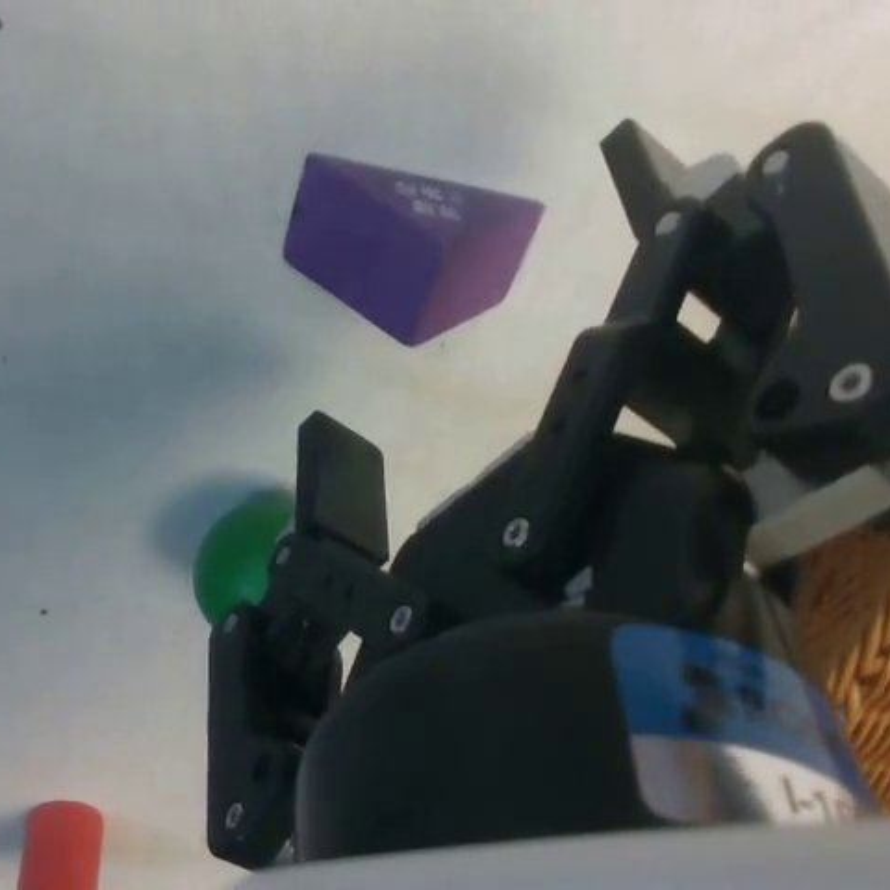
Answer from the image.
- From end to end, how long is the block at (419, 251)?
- 57 mm.
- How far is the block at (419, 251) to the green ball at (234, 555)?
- 102 mm.
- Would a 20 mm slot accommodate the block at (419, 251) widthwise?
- No.
